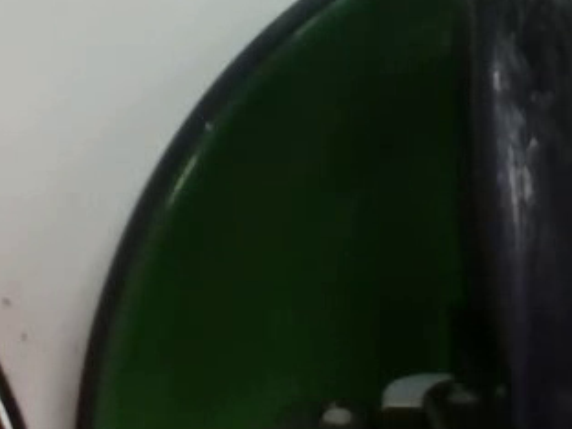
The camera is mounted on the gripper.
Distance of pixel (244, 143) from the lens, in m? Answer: 0.235 m
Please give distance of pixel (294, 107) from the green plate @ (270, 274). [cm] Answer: 3.6 cm
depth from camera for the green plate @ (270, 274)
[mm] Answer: 240 mm
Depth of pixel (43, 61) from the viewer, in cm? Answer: 26.3 cm
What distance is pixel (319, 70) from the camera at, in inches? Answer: 9.3 in
